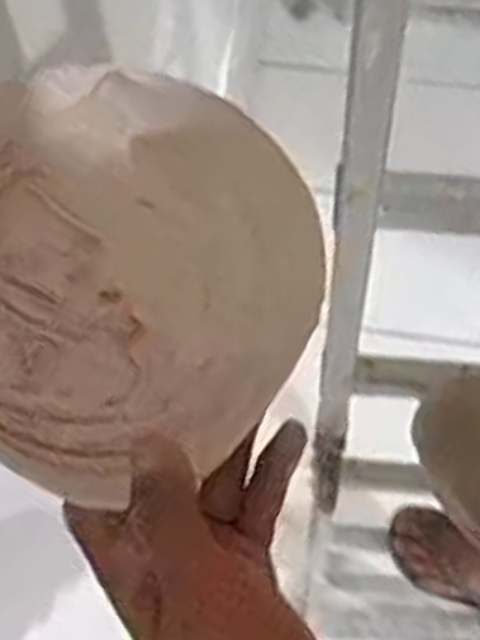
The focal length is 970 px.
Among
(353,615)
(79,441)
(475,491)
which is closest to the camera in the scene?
(79,441)

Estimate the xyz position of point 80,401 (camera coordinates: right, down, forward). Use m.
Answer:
(-0.067, 0.033, 0.419)

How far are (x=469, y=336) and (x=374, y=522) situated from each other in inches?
33.77

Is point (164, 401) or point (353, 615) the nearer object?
point (164, 401)

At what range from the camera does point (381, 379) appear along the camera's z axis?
0.82 meters

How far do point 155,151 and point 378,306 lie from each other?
1.69 metres

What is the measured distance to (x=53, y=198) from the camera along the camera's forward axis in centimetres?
44.4

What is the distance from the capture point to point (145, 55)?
1231 millimetres

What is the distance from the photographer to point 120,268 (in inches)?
17.39

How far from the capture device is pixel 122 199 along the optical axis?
1.482ft

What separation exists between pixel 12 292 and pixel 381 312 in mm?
1739

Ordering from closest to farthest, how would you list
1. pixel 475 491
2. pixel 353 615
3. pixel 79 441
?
pixel 79 441, pixel 475 491, pixel 353 615

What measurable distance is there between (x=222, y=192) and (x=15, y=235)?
93mm

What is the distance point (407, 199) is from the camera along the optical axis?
0.58 meters

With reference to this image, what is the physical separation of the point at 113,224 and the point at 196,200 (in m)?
0.04

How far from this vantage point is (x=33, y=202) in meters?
0.44

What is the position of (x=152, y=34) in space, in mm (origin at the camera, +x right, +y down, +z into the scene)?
(-114, -367, 1222)

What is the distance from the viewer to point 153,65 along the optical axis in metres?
1.26

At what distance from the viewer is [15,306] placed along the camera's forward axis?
1.395 ft

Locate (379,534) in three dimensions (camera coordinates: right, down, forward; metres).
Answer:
(0.190, 0.287, 1.347)

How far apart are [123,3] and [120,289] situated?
0.79 m

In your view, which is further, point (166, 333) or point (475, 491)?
point (475, 491)

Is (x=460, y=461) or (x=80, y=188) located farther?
(x=460, y=461)
